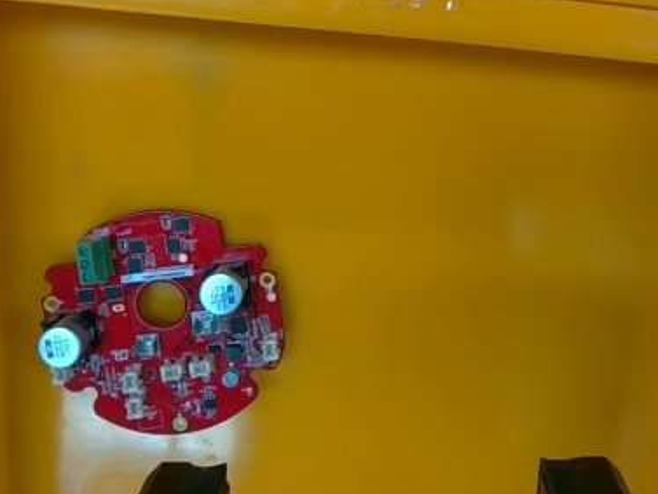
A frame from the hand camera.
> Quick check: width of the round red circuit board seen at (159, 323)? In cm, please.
9.0cm.
